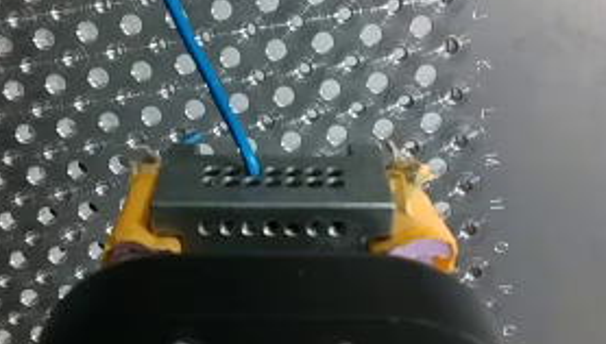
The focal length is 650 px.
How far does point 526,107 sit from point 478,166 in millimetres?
31

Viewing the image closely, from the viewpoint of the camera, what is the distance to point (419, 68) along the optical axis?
0.27 meters

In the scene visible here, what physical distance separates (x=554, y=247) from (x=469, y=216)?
3.9 cm

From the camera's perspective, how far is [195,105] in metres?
0.28

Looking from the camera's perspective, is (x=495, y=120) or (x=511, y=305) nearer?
(x=495, y=120)

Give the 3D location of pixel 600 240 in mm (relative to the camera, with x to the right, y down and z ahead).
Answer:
(127, 29, 290)

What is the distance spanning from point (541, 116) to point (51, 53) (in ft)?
0.70

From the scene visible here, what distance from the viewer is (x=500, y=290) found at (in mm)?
300

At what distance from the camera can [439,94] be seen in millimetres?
276

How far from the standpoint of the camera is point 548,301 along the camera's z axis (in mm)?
300

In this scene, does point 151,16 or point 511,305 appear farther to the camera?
point 511,305

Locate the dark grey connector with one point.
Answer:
[269, 194]

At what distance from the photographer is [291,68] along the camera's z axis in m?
0.28

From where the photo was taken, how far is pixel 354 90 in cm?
27.8

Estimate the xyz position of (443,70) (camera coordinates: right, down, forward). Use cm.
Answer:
(5.8, -4.2, 27.3)

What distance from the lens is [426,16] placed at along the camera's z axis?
267mm

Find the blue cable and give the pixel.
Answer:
[182, 18]

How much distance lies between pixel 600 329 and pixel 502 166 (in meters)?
0.09
